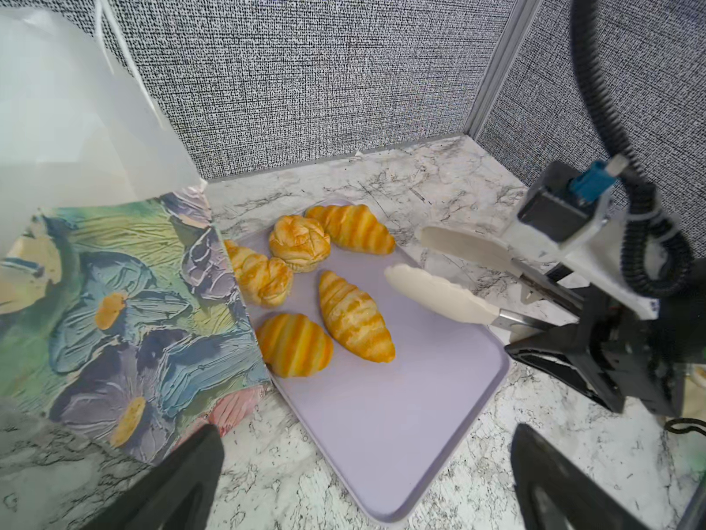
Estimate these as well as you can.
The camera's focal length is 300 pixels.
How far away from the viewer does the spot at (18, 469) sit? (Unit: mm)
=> The spot at (18, 469) sits about 270 mm away.
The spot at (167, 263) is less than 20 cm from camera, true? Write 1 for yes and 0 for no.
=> 1
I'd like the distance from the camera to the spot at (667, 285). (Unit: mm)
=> About 153 mm from the camera.
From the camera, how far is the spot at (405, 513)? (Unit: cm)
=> Looks like 27.8 cm.
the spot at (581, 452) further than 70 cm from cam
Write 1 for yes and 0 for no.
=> 0
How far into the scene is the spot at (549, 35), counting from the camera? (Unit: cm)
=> Estimated at 62.7 cm.
